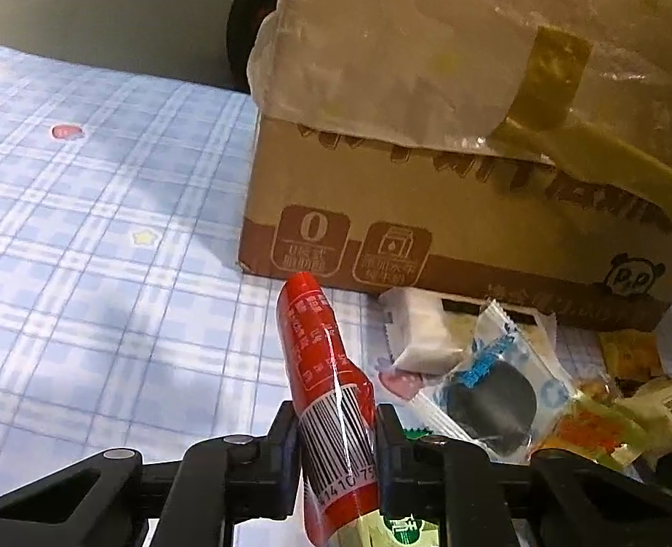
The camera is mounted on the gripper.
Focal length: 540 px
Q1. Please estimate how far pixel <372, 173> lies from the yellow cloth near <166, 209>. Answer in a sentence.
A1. I don't see any yellow cloth in this image.

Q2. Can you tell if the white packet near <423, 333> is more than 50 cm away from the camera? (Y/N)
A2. N

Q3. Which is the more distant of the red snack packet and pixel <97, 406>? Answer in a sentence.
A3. Comparing how far the red snack packet and pixel <97, 406> are from the camera, the farther is pixel <97, 406>.

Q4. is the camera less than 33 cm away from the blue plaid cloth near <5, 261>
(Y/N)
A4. Y

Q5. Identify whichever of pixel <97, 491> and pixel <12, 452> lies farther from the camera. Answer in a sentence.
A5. Seen from the camera, of pixel <97, 491> and pixel <12, 452> the further one is pixel <12, 452>.

